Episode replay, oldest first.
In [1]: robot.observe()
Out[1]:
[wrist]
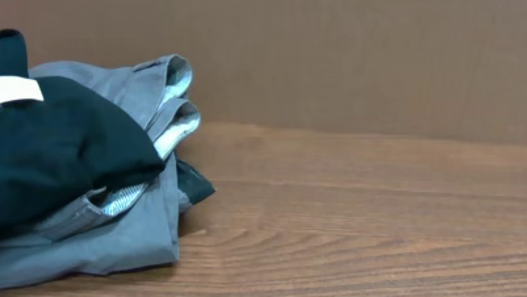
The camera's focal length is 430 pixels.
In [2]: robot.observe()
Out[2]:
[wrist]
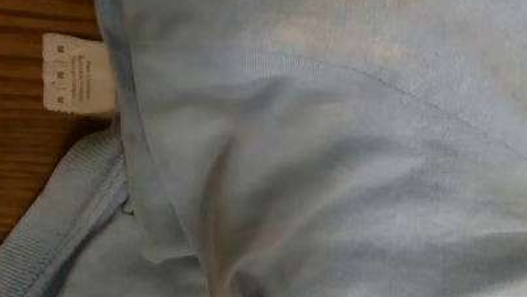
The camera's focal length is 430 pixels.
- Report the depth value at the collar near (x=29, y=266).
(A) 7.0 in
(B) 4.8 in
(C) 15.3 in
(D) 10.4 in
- (A) 7.0 in
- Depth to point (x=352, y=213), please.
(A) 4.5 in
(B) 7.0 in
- (B) 7.0 in
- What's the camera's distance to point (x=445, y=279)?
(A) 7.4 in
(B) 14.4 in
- (A) 7.4 in
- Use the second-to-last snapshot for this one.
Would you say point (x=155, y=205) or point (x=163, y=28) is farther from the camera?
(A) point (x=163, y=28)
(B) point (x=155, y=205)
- (A) point (x=163, y=28)
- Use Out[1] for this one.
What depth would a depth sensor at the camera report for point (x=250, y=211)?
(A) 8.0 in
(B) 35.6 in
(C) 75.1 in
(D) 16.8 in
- (D) 16.8 in
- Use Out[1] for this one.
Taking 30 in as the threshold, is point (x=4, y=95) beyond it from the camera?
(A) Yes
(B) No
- (B) No
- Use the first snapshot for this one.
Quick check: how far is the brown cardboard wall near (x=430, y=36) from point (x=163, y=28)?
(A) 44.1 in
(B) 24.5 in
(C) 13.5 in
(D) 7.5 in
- (C) 13.5 in
